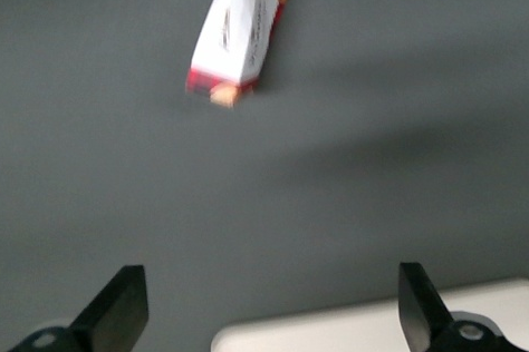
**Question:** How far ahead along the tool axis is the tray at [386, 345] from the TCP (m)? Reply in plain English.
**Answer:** Estimated 0.253 m.

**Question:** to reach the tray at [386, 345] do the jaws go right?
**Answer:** yes

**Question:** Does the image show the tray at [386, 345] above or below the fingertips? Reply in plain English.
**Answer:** The tray at [386, 345] appears below the fingertips in the image.

